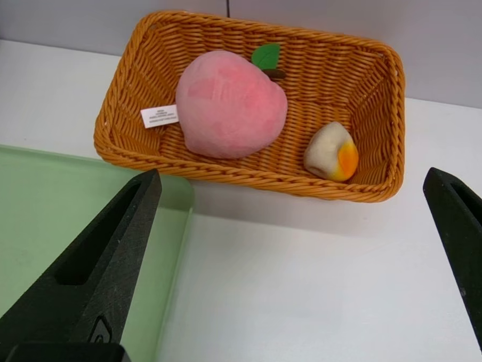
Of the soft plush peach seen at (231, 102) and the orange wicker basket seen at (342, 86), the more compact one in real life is the soft plush peach.
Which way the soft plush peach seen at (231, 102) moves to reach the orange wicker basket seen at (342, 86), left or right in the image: right.
